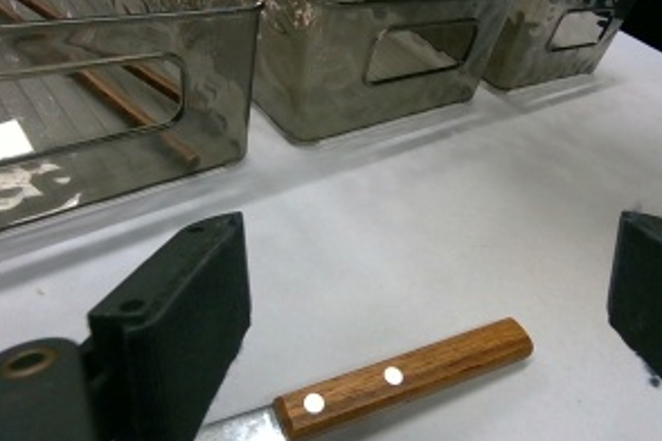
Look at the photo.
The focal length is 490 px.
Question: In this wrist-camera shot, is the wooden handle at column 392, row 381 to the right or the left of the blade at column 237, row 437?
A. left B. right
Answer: B

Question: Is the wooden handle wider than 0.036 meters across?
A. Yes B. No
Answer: B

